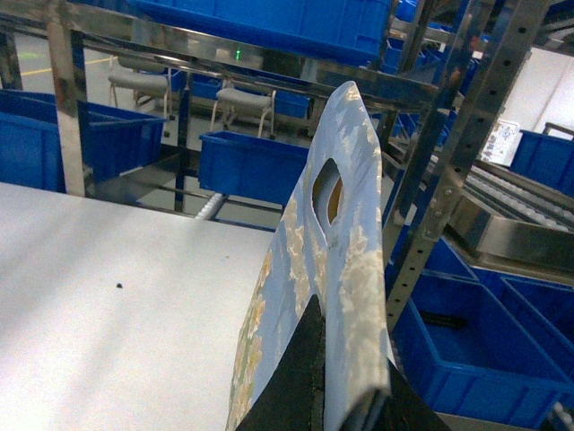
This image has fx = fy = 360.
Query: please estimate depth for the point at <470, 94>
Answer in m.
Result: 0.638 m
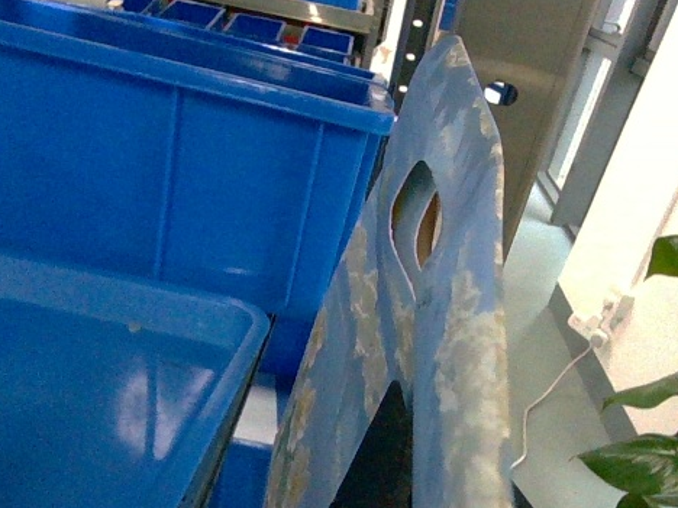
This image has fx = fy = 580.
Query: please estimate depth for the point at <115, 333>
Answer in m.
Result: 0.410 m
